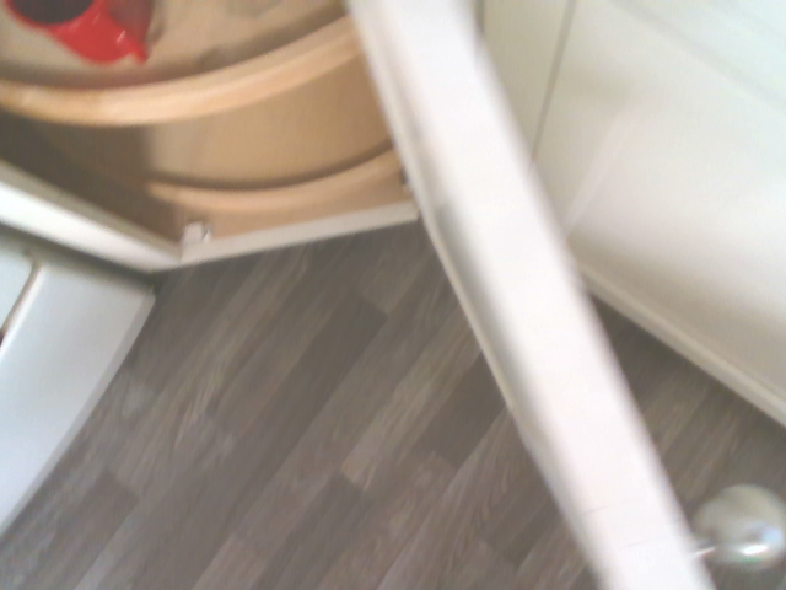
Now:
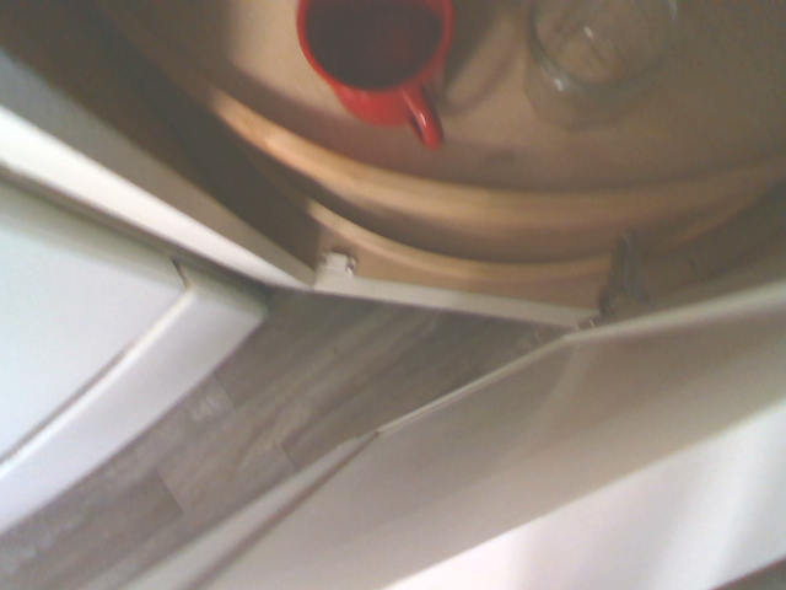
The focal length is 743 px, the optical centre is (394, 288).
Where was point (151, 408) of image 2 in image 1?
[68, 402]
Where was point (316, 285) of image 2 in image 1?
[183, 258]
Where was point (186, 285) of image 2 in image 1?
[35, 264]
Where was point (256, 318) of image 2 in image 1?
[139, 304]
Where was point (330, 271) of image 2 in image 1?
[190, 240]
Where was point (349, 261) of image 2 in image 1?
[204, 227]
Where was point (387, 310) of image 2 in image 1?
[262, 267]
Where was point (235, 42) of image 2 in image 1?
out of view
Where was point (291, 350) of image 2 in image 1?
[191, 329]
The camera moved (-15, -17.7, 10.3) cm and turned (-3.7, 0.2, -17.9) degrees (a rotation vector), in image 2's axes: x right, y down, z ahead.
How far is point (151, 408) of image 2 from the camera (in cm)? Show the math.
Same point in image 1: (68, 402)
Lens distortion: small
Without the rotation = (68, 402) rotated by (3.7, -0.2, 17.9) degrees = (54, 249)
Parallax in y = 249 - 408 = -159 px
Pixels from centre = 249 - 288 = -39 px
Depth = (focal length * move down - pixels from centre * move ahead) / parallax = (743 * (-17.7) - (-39) * 10.3) / (-159) = (-13151.1 - (-401.7)) / (-159) = -12749.4 / (-159) = 80.2 cm
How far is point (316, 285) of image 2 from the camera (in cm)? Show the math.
Same point in image 1: (183, 258)
Lens distortion: small
Without the rotation = (183, 258) rotated by (3.7, -0.2, 17.9) degrees = (206, 146)
Parallax in y = 146 - 285 = -139 px
Pixels from centre = 146 - 288 = -142 px
Depth = (focal length * move down - pixels from centre * move ahead) / parallax = (743 * (-17.7) - (-142) * 10.3) / (-139) = (-13151.1 - (-1462.6)) / (-139) = -11688.5 / (-139) = 84.1 cm
